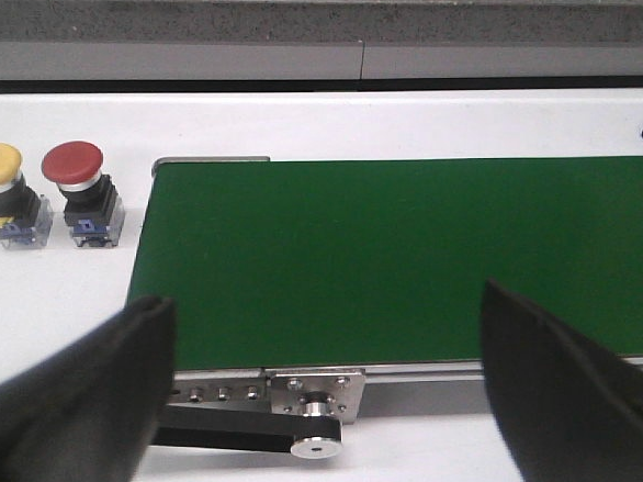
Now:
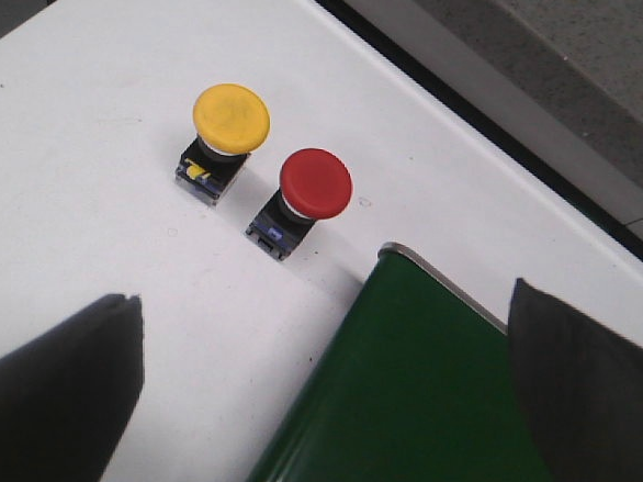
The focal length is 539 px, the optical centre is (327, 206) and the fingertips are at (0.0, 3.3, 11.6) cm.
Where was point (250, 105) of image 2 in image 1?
out of view
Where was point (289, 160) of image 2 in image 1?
[44, 162]
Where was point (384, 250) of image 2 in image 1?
[155, 168]
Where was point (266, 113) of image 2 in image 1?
[11, 147]
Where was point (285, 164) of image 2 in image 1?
[42, 163]
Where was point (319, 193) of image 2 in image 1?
[75, 164]
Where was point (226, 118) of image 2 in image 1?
out of view
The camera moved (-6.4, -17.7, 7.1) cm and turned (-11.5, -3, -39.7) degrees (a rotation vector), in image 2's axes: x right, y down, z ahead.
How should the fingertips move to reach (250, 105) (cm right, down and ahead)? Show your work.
Same point in image 1: out of view, so can't triangulate
Depth by eye ≈ 27.4 cm
Right of the camera = (x - centre x) * depth / focal length = (250 - 327) * 27.4 / 539 = -3.9 cm
Down from the camera = (y - centre y) * depth / focal length = (105 - 206) * 27.4 / 539 = -5.1 cm
Offset = (right, down, depth) - fingertips = (-3.9, -5.1, 27.4) - (0.0, 3.3, 11.6) = (-3.9, -8.4, 15.8) cm
Would the fingertips close on that exact spot? no
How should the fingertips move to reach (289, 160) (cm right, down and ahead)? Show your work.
Same point in image 1: (44, 162)
Lens distortion: small
With the camera's turn undone = (44, 162) rotated by (11.5, 3, 39.7) degrees = (192, -112)
Parallax in y = -112 - 160 = -272 px
Pixels from centre = -112 - 206 = -318 px
Depth = (focal length * move down - pixels from centre * move ahead) / parallax = (539 * (-17.7) - (-318) * 7.1) / (-272) = (-9540.3 - (-2257.8)) / (-272) = -7282.5 / (-272) = 26.8 cm
Right of the camera = (x - centre x) * depth / focal length = (289 - 327) * 26.8 / 539 = -1.9 cm
Down from the camera = (y - centre y) * depth / focal length = (160 - 206) * 26.8 / 539 = -2.3 cm
Offset = (right, down, depth) - fingertips = (-1.9, -2.3, 26.8) - (0.0, 3.3, 11.6) = (-1.9, -5.6, 15.2) cm
Would the fingertips close on that exact spot? no
